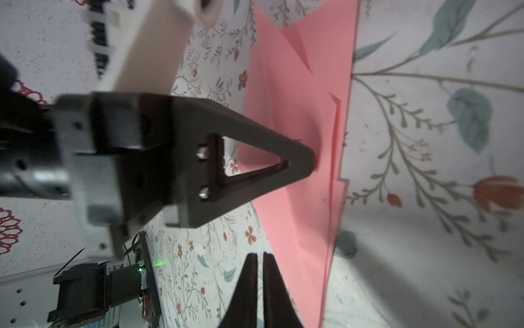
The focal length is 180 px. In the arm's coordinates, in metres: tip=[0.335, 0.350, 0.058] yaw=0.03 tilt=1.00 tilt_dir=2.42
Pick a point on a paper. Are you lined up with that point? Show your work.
Paper: at (297, 92)
Going straight down, the gripper lands at: (303, 247)
Gap right in the image ≈ 0.003 m
Gap up in the image ≈ 0.098 m
Image right, in the arm's axes = (cos(yaw), sin(yaw)) = (cos(0.03), sin(0.03)) = (1.000, 0.030)
Image up, in the arm's axes = (-sin(yaw), cos(yaw)) = (-0.030, 1.000)
Move = gap right * image right + gap up * image up = 0.003 * (1.000, 0.030) + 0.098 * (-0.030, 1.000) = (0.000, 0.098) m
Goal = tip + move = (0.335, 0.350) + (0.000, 0.098) = (0.335, 0.448) m
Distance to move = sqrt(0.000^2 + 0.098^2) = 0.098 m
Lined up (within 0.02 m)? 0.098 >= 0.02, so no
